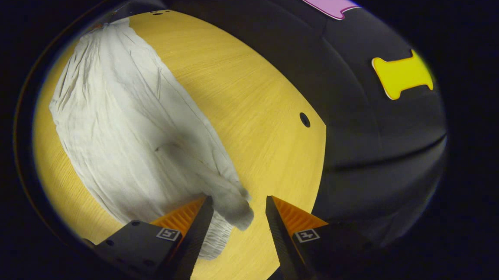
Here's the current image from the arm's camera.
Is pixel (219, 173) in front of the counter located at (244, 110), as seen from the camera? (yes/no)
Yes.
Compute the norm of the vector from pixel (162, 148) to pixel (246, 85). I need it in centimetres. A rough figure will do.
24 cm.
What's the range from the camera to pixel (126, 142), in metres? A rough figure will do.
0.12 m.
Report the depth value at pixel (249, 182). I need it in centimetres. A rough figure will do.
21 cm.
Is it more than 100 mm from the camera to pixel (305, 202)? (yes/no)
Yes.
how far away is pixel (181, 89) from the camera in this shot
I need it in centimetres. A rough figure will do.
19 cm.
